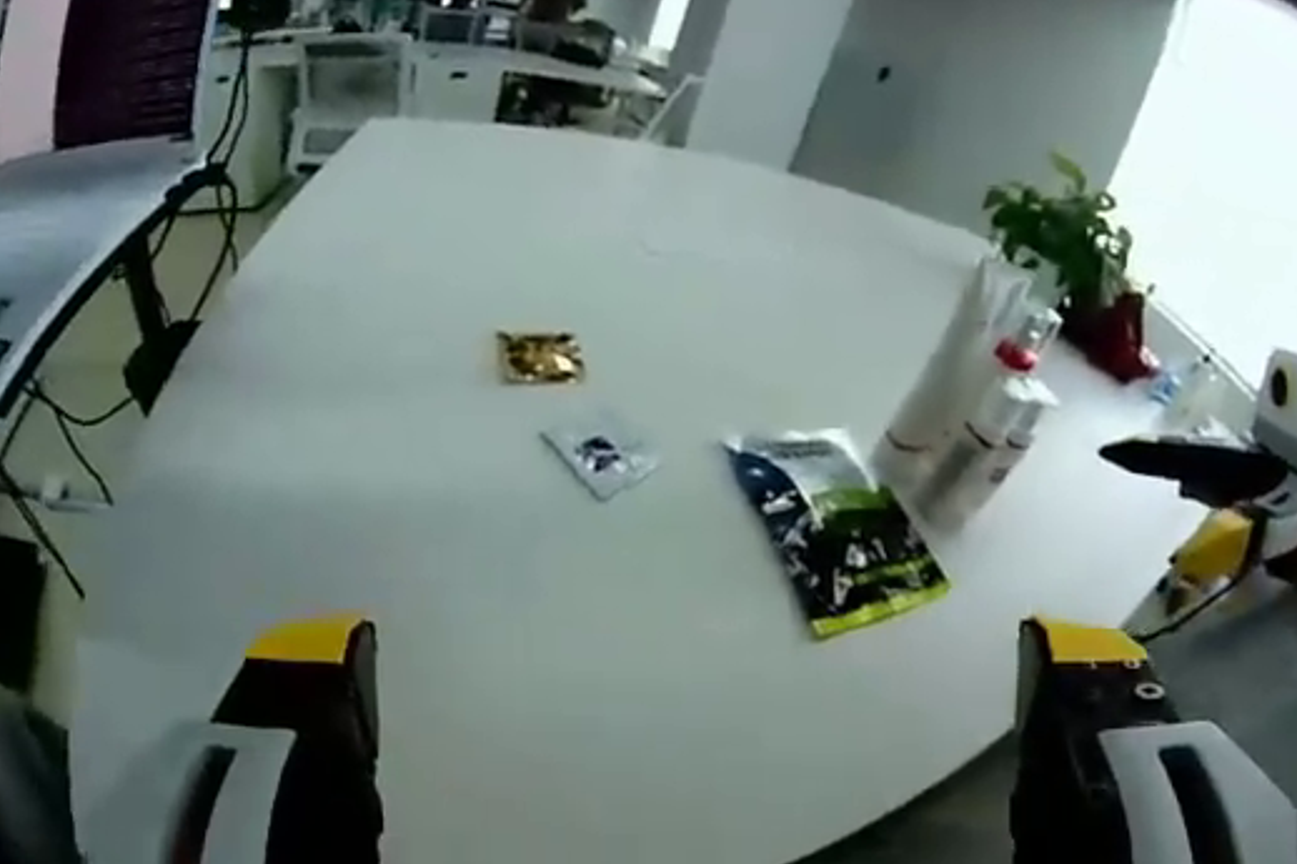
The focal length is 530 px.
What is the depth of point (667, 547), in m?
0.287
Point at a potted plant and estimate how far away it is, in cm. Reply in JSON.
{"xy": [1062, 226], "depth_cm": 85.1}
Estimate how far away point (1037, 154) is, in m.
2.141
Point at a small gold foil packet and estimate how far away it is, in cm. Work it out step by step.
Position in the image: (527, 356)
Opposite edges: (499, 356), (582, 356)
Apparent size = 582 - 499 = 83 px
Real size ≈ 6.4 cm
Depth = focal length × real size / apparent size = 530 × 6.4 / 83 = 40.9 cm
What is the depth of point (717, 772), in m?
0.189
